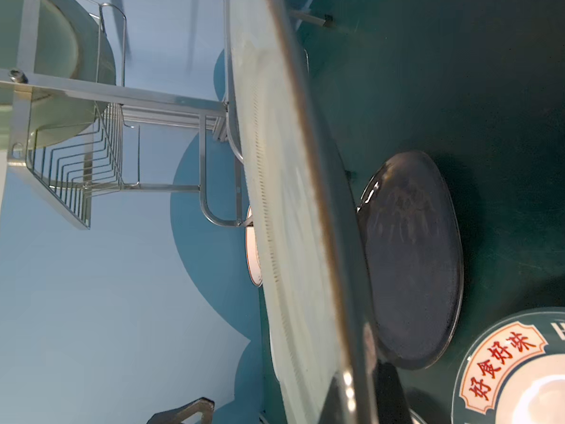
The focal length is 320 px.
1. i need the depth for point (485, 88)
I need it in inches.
8.5 inches
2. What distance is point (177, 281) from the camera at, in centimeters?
86.6 centimeters
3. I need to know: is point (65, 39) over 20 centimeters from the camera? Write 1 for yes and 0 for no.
1
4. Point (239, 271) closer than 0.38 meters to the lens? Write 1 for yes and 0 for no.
0
